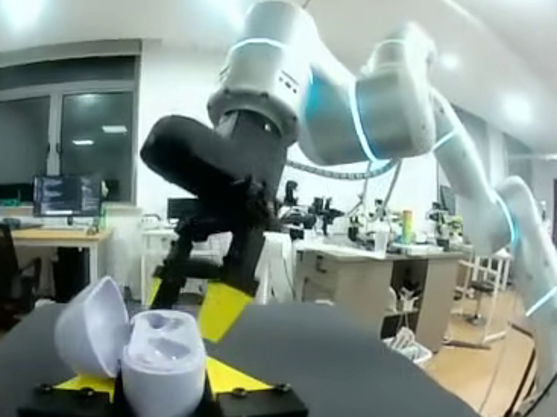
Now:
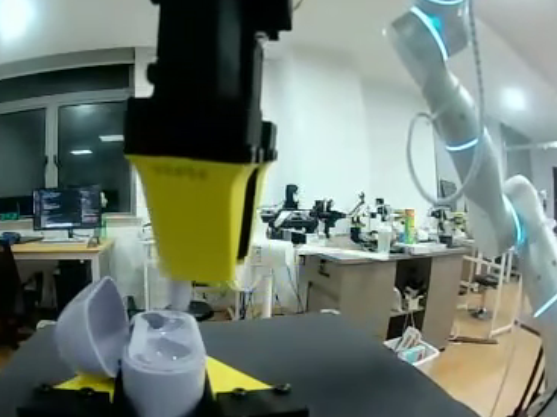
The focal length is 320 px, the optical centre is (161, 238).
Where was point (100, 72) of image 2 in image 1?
[106, 62]
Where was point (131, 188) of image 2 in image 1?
[132, 179]
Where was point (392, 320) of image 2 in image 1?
[386, 320]
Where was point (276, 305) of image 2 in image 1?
[272, 300]
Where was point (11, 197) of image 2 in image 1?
[12, 184]
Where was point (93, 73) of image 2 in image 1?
[99, 63]
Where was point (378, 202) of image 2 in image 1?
[377, 203]
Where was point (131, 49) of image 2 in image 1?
[137, 40]
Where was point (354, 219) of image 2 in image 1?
[352, 218]
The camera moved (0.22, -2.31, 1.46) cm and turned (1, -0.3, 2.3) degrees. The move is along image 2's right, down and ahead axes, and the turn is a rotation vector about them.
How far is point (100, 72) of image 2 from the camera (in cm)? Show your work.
Same point in image 1: (106, 62)
Lens distortion: too large to triangulate
Estimated depth ≈ 280.4 cm
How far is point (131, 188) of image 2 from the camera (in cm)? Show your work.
Same point in image 1: (132, 179)
Lens distortion: small
Corrected for the turn = (132, 179) rotated by (-1, 0.3, -2.3) degrees = (132, 186)
Disparity in y = 186 - 188 = -2 px, too small to triangulate
Estimated depth ≈ 291.6 cm
